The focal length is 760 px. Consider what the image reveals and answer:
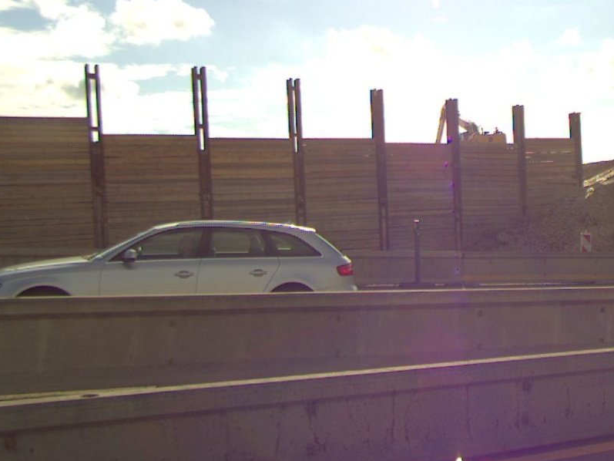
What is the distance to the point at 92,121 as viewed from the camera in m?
23.9

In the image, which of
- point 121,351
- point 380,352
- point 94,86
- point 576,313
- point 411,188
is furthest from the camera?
point 411,188

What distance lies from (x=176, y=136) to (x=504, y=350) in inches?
726

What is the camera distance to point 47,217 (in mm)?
23480

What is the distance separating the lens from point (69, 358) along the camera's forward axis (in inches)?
270

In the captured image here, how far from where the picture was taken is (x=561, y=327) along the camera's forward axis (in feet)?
26.0

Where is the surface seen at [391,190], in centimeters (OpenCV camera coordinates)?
(308, -139, 2731)

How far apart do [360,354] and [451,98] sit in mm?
22373

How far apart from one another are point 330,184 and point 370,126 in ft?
8.78

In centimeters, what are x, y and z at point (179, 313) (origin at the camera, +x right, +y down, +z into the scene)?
(-109, 70, 705)

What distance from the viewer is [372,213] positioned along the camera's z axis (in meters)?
27.1

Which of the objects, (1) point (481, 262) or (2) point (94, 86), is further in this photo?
(2) point (94, 86)

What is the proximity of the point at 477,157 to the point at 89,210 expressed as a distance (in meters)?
13.8

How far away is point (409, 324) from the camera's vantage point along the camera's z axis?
7.51m

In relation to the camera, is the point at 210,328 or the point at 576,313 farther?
the point at 576,313

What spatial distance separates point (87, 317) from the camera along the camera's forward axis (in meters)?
6.92

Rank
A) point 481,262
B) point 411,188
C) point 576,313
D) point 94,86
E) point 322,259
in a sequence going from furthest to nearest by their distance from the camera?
1. point 411,188
2. point 94,86
3. point 481,262
4. point 322,259
5. point 576,313

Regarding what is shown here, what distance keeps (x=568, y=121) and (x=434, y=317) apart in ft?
83.9

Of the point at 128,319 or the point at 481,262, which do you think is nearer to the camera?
the point at 128,319

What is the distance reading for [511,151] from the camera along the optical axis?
29.3 meters

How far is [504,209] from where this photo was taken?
29177 millimetres

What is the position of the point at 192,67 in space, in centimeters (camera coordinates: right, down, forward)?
(-342, -489, 2478)

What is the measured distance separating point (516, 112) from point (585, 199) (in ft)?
17.7
